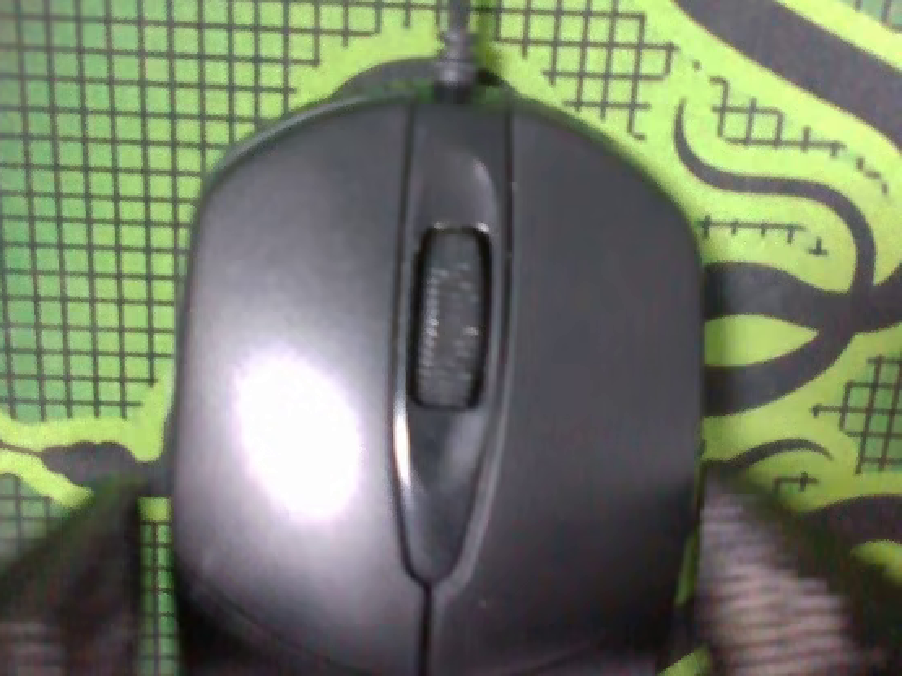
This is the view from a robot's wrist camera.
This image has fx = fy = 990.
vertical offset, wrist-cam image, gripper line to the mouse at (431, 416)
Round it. Go 2 cm up.
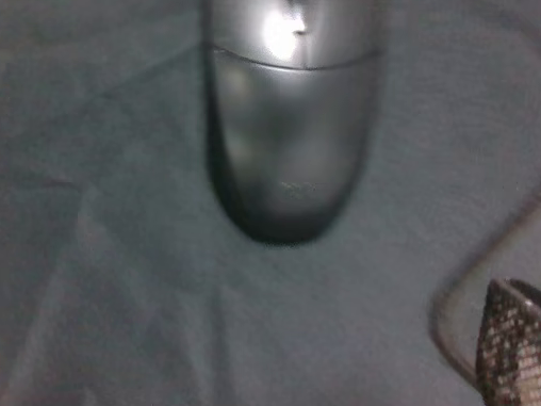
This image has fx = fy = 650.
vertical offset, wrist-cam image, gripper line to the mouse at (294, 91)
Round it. Go 2 cm up.
